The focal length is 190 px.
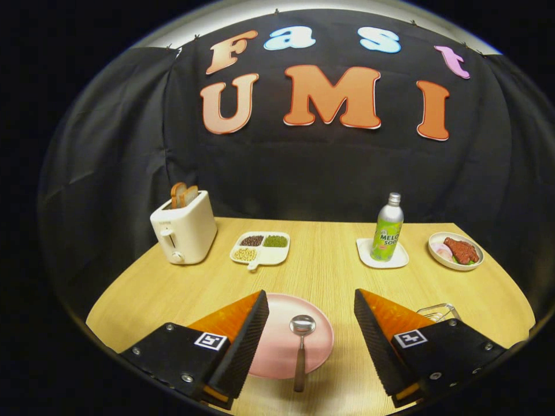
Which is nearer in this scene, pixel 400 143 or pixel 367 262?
pixel 367 262

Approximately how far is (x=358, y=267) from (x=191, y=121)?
0.973 meters

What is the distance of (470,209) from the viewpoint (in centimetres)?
53.8

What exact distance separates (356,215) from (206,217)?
0.568 metres

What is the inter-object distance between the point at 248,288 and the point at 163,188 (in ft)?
2.650

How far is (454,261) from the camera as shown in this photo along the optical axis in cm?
32.0

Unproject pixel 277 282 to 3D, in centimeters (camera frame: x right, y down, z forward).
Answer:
(-0.6, 18.8, 39.0)

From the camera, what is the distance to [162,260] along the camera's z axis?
47.6cm

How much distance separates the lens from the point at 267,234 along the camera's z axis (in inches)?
23.00

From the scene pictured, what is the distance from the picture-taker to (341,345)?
21.2 centimetres

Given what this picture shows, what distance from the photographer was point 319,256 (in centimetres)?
47.2

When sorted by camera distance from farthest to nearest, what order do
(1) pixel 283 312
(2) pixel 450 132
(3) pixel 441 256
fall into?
1. (2) pixel 450 132
2. (3) pixel 441 256
3. (1) pixel 283 312

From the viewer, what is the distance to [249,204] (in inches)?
33.50

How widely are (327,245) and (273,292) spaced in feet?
0.781

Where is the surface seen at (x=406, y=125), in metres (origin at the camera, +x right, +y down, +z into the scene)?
(0.462, -0.370, 0.527)

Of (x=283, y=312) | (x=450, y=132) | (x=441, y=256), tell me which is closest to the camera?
(x=283, y=312)

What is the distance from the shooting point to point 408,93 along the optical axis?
0.465 meters

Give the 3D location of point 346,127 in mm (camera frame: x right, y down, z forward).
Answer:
(237, -339, 600)

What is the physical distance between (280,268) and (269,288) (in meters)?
0.075

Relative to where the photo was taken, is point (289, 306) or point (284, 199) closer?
point (289, 306)

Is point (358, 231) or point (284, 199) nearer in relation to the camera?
point (358, 231)

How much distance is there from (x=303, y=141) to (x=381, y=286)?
1.978 ft

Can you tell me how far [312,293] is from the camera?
0.347 m
